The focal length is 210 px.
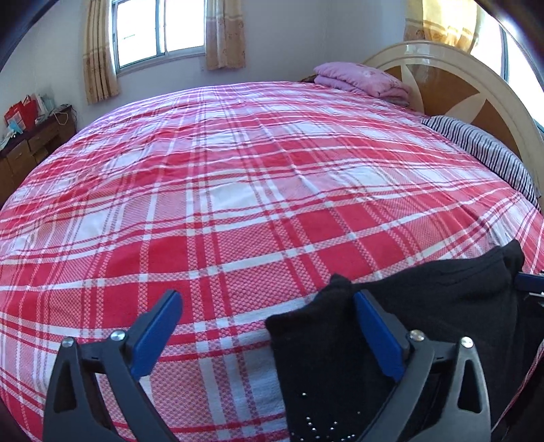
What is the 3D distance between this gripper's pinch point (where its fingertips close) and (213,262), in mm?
43

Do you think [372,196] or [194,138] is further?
[194,138]

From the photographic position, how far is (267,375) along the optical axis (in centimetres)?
9.5

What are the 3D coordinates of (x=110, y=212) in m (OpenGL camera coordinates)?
(-0.170, 0.022, -0.181)

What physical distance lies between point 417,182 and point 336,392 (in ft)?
0.937

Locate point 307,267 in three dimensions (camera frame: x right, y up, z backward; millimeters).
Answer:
(30, -25, -144)

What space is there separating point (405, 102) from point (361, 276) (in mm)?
1391

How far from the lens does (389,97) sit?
82.6cm

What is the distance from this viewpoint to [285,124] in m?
0.363

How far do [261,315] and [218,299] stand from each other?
0.031 meters

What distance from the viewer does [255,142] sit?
11.63 inches

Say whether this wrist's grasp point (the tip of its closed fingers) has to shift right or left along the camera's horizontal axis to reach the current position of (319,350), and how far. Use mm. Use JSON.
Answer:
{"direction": "right", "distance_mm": 28}

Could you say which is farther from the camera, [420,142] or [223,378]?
[420,142]

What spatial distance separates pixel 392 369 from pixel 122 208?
10.06 inches

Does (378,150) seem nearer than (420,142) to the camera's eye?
Yes

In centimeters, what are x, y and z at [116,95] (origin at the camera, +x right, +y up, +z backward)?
(-152.9, 139.7, -135.9)

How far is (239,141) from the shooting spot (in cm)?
29.9

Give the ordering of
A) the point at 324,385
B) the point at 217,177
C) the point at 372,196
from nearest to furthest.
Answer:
1. the point at 324,385
2. the point at 372,196
3. the point at 217,177

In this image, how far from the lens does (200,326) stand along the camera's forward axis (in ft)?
0.369

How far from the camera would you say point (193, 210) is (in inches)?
7.29

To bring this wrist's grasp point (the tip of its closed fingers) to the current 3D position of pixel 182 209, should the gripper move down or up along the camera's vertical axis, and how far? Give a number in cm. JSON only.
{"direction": "up", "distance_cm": 5.6}

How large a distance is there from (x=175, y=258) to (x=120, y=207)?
111 mm

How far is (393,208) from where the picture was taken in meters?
0.189

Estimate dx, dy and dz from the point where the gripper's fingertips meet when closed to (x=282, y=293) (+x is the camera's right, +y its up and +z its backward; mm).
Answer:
(11, -5, 0)

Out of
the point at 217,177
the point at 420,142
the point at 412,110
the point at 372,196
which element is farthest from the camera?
the point at 412,110

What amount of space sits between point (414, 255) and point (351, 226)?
6.4 cm

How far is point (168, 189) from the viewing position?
0.679ft
